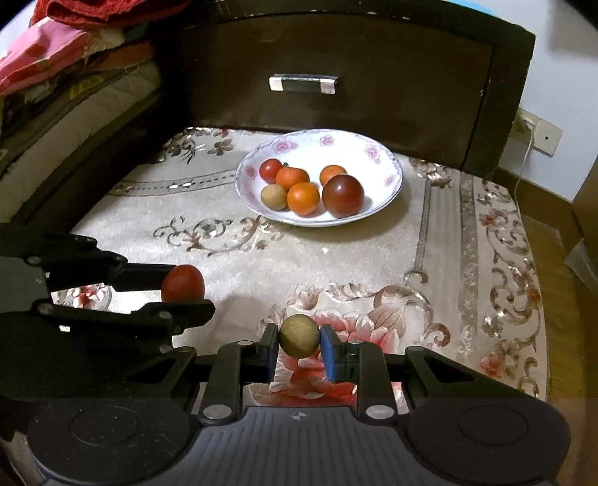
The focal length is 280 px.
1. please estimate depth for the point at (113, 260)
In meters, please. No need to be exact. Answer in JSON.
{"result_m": 0.13}
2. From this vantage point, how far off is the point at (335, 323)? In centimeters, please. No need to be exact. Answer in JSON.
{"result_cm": 21}
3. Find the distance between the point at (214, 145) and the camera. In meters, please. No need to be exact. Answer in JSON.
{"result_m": 0.39}
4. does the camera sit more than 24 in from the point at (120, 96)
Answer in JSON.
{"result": false}
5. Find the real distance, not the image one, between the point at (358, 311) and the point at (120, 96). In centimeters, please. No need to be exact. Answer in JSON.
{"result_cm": 47}
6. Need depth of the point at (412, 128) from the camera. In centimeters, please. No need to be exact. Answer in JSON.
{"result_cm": 30}
